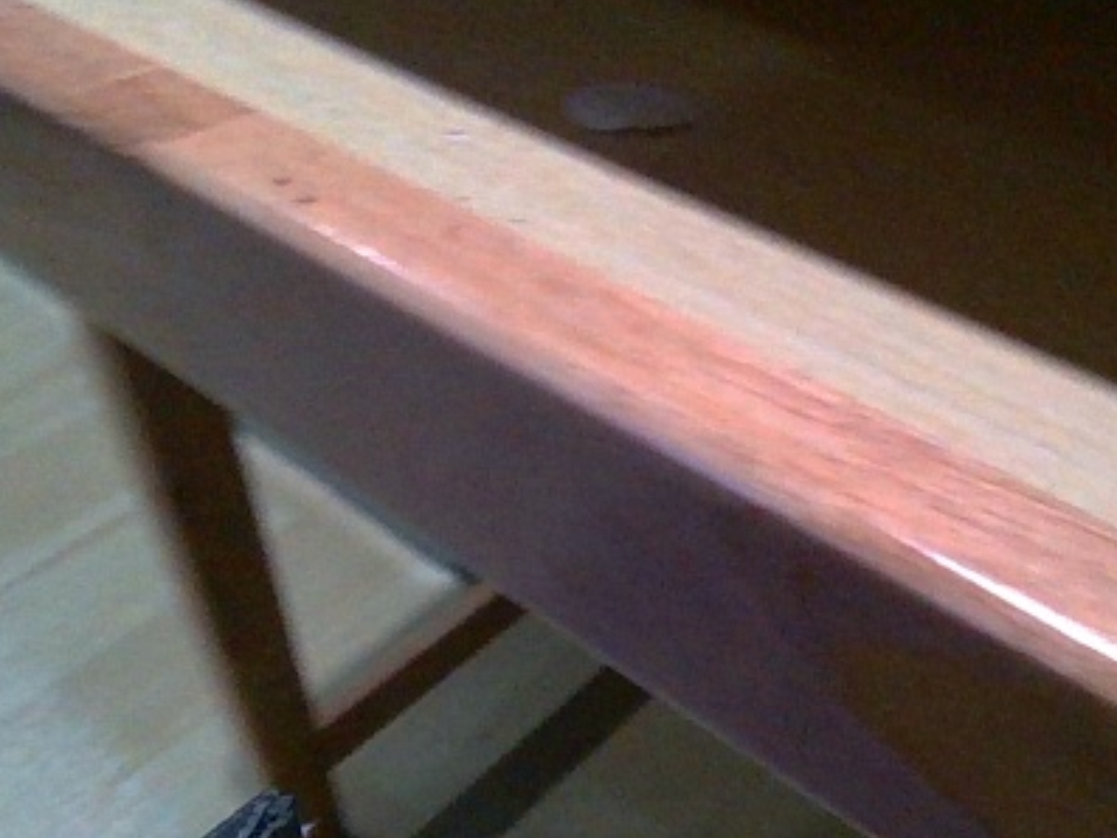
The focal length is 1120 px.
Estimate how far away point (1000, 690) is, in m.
0.112
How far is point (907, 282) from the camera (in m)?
0.192
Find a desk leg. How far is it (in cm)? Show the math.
Location: (234, 549)
Edges: (196, 600), (270, 573)
Size in the image = √((270 − 196)² + (600 − 573)²) = 79 px
Real size ≈ 4.5 cm
Distance = focal length × real size / size in the image = 1120 × 4.5 / 79 = 63.8 cm
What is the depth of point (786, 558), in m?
0.121
